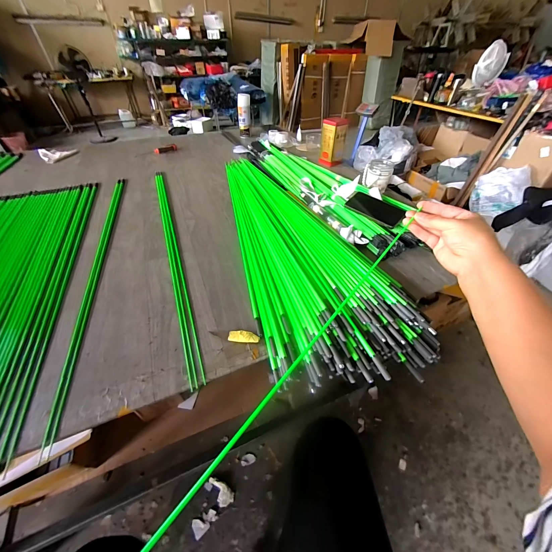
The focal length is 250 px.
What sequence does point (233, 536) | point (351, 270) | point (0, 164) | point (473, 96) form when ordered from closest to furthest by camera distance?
1. point (351, 270)
2. point (233, 536)
3. point (0, 164)
4. point (473, 96)

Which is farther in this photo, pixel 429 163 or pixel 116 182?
pixel 429 163

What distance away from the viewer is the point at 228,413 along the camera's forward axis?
99.7 centimetres

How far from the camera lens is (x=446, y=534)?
817 mm

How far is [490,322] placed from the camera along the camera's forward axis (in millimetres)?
284

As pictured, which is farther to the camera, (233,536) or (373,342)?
(233,536)

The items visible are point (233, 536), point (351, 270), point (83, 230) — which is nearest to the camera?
point (351, 270)

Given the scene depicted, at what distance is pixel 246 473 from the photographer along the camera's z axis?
0.953 meters

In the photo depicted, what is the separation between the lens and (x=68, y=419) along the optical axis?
37.0 cm

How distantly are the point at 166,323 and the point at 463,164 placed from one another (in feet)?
8.208

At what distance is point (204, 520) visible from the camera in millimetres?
853

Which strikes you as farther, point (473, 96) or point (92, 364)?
point (473, 96)

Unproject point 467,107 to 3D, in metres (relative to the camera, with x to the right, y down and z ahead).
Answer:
(1.509, -1.325, 1.934)

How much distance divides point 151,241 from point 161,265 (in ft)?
0.373

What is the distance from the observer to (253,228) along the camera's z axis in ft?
2.349

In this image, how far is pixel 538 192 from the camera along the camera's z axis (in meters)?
1.522

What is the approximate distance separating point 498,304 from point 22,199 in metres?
1.382

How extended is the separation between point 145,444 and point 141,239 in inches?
30.14

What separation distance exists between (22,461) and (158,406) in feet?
1.304

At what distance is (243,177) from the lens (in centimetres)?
99.1

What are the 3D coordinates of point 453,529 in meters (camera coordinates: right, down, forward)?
(0.597, 0.851, 0.826)

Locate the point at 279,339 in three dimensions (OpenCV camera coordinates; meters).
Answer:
(0.006, 0.116, 0.446)

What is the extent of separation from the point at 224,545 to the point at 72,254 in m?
1.038
